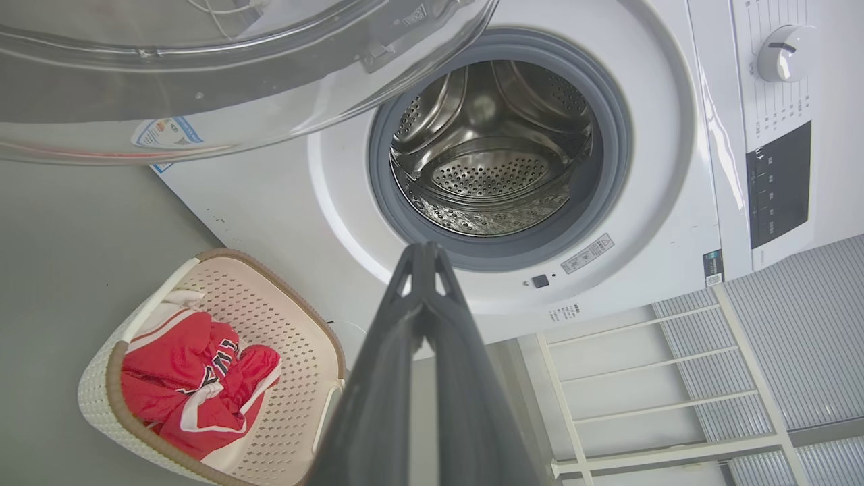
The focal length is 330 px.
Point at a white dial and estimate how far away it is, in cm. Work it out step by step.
Position in the image: (787, 55)
Endpoints: (786, 82), (788, 25)
Span in the image = sqrt((788 - 786)^2 + (82 - 25)^2) = 57 px
Actual span: about 5.8 cm
Depth = focal length * actual span / span in the image = 330 * 5.8 / 57 = 33.6 cm
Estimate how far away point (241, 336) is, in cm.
54.5
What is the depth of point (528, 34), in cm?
36.2
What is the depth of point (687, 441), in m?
1.464
